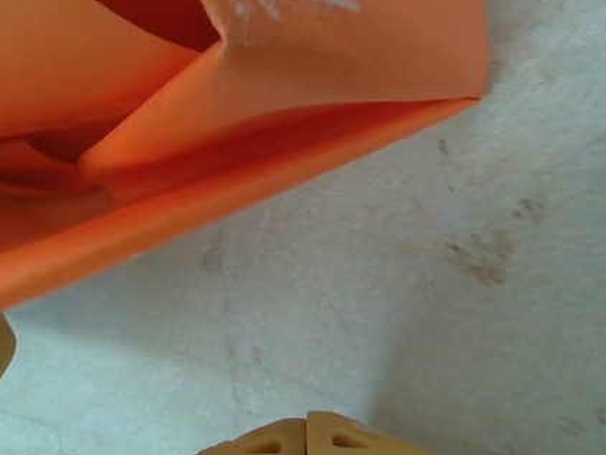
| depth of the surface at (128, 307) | 5.5 in |
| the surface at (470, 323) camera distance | 3.6 in |
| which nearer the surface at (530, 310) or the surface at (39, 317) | the surface at (530, 310) |
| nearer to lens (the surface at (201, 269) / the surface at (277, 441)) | the surface at (277, 441) |
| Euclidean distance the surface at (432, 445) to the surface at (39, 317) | 4.6 in |
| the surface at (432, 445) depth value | 3.8 in |
